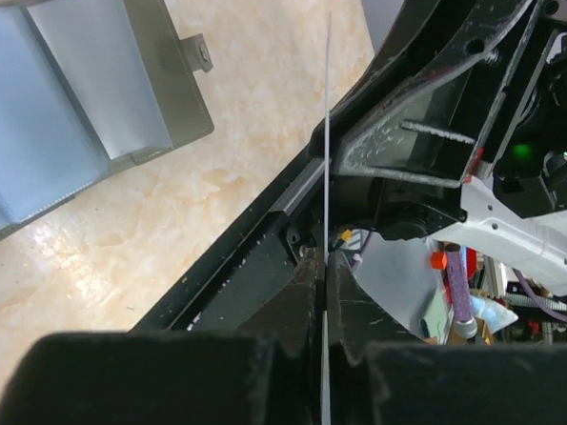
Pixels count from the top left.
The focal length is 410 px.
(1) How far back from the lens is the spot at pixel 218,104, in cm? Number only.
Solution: 34.9
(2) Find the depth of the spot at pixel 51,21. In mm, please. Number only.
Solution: 235
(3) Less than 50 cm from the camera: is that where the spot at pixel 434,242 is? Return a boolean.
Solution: False
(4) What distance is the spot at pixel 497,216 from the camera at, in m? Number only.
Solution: 0.383
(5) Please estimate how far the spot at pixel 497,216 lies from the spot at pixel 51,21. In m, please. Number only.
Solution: 0.382
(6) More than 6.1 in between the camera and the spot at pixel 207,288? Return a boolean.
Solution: True
